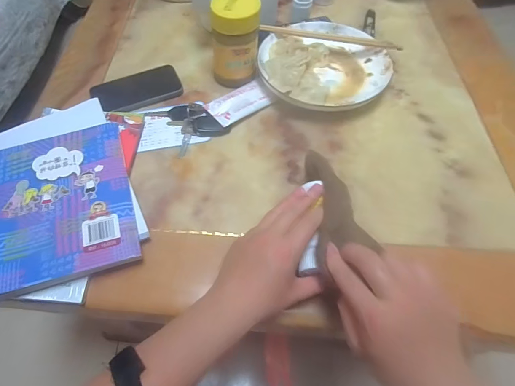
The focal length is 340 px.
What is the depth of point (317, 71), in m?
0.52
